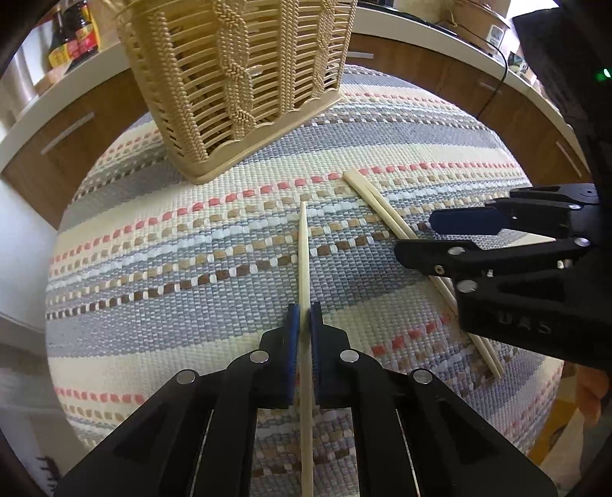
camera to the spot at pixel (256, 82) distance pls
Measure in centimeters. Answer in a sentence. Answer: Looking through the camera, the spot at pixel (256, 82) is about 12.4 centimeters away.
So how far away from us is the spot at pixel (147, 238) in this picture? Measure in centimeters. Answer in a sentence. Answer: Relative to the camera, the spot at pixel (147, 238) sits at a depth of 14.2 centimeters.
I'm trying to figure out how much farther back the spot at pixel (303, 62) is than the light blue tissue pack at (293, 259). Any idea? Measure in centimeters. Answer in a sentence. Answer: No light blue tissue pack in view, so I can't say.
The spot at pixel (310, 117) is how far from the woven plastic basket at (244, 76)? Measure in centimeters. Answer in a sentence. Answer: As the crow flies, the woven plastic basket at (244, 76) to the spot at pixel (310, 117) is 9.3 centimeters.
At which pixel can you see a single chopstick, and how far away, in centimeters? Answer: (303, 248), 14.2 centimeters
